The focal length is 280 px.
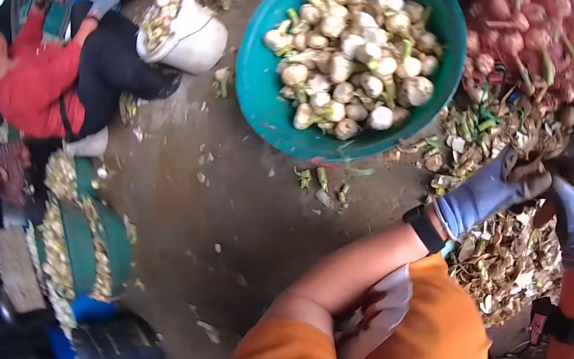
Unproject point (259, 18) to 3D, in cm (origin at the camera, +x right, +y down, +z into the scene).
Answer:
(-9.1, -42.3, 66.8)

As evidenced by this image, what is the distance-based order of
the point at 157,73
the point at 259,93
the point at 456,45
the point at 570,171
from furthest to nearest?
1. the point at 157,73
2. the point at 259,93
3. the point at 456,45
4. the point at 570,171

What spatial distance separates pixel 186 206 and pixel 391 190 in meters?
0.723

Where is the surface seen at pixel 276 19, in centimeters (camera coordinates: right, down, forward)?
(-4.6, -42.4, 67.5)

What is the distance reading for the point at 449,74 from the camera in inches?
17.89

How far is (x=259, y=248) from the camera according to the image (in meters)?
0.839

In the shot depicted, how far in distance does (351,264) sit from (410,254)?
7.2cm

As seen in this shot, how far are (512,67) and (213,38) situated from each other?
35.87 inches

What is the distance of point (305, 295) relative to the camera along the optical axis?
31.6 cm

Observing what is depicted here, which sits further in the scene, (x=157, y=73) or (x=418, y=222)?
(x=157, y=73)

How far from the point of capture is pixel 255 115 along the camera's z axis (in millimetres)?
658

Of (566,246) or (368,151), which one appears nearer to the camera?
(566,246)

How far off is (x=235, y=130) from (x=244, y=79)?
0.757 ft

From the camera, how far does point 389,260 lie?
30.9 cm

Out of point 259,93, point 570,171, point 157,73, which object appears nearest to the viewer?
point 570,171

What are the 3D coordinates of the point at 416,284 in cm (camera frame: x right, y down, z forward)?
(12.7, 11.2, 25.4)

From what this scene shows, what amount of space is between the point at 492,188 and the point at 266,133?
482 mm

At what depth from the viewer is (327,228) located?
736 millimetres

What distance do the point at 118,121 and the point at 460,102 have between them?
1505 millimetres

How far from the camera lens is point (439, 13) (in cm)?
46.8

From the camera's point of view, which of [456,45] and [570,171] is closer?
[570,171]

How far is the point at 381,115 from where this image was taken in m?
0.550

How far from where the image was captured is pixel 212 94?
0.947 meters
